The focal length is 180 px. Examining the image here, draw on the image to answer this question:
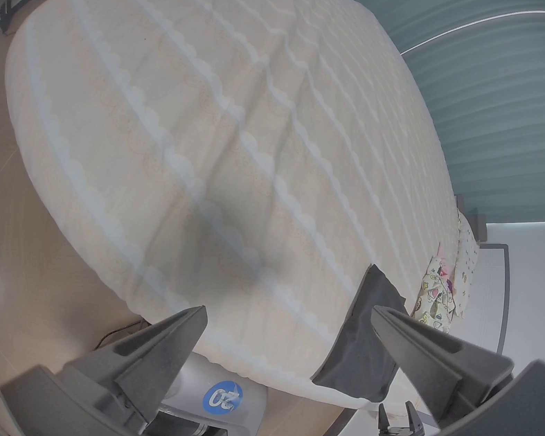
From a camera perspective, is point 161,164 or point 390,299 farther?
point 390,299

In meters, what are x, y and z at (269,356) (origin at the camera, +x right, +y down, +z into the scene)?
(-0.006, 0.154, 0.169)

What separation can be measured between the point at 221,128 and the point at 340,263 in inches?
8.56

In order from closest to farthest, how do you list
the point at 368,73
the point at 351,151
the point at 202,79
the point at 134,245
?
1. the point at 134,245
2. the point at 202,79
3. the point at 351,151
4. the point at 368,73

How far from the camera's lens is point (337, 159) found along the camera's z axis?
0.242 m

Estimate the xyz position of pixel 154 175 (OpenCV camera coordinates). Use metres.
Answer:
(-0.096, -0.034, 0.131)

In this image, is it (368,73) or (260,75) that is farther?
(368,73)

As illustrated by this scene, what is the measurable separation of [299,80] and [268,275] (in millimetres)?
255

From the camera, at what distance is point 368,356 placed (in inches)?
9.25

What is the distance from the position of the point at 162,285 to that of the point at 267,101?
214mm

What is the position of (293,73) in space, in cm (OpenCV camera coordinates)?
(2.6, -20.1, 20.9)

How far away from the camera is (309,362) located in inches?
7.67

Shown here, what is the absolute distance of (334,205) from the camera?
233 mm

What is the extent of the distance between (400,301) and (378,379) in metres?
0.181

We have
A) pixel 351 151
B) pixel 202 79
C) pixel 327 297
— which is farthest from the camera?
pixel 351 151

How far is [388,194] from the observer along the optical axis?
31.9 centimetres

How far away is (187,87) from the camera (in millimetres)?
142

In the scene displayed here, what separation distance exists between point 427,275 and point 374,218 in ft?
1.292

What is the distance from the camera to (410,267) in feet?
1.238

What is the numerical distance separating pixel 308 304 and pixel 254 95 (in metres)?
0.250

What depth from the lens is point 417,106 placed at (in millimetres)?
594

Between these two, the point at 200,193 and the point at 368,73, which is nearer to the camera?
the point at 200,193

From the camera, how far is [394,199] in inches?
13.12
